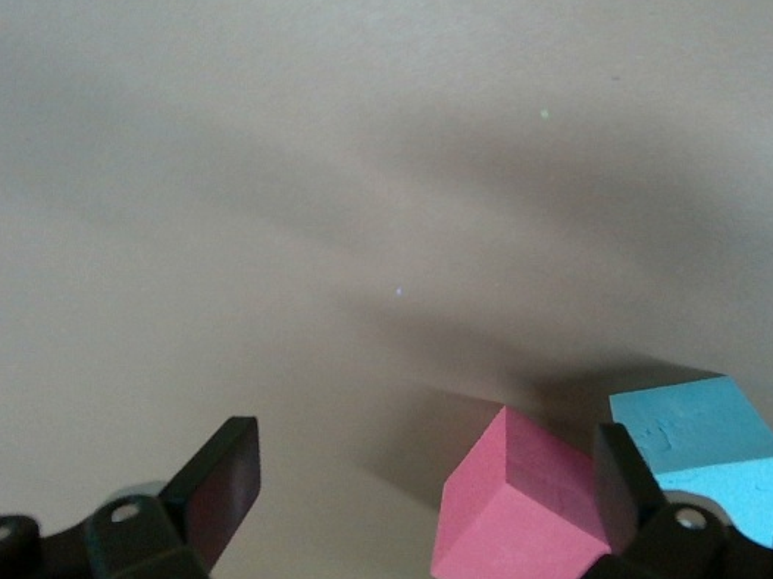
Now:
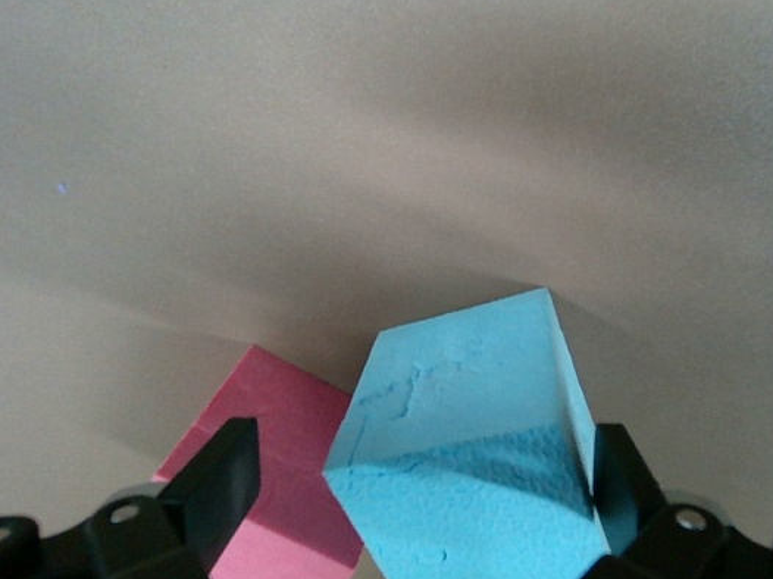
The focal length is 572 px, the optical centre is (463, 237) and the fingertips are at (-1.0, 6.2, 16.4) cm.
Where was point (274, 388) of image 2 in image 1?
[529, 436]
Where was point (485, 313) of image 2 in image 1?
[691, 389]
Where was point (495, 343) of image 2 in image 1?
[712, 408]
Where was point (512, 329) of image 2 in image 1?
[719, 400]
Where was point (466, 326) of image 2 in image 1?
[681, 396]
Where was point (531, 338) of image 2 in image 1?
[737, 406]
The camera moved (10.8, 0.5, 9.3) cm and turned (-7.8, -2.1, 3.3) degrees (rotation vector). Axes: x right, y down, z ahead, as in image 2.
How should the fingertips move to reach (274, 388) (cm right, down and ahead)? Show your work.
In image 1: (529, 436)
Lens distortion: small
With the camera's turn undone = (529, 436) rotated by (7.8, 2.1, -3.3) degrees = (556, 348)
Disparity in x = 556 − 274 = 282 px
Pixels from centre = 556 − 463 = 93 px
Depth = (focal length × move right − pixels from centre × move ahead) / disparity = (572 × 10.8 − 93 × 9.3) / 282 = (6177.6 − 864.9) / 282 = 5312.7 / 282 = 18.8 cm
Right of the camera = (x − centre x) × depth / focal length = (274 − 463) × 18.8 / 572 = -6.2 cm
Down from the camera = (y − centre y) × depth / focal length = (388 − 237) × 18.8 / 572 = 5.0 cm
From the fingertips = (right, down, depth) − fingertips = (-6.2, 5.0, 18.8) − (-1.0, 6.2, 16.4) = (-5.2, -1.2, 2.4) cm
Between the fingers? no
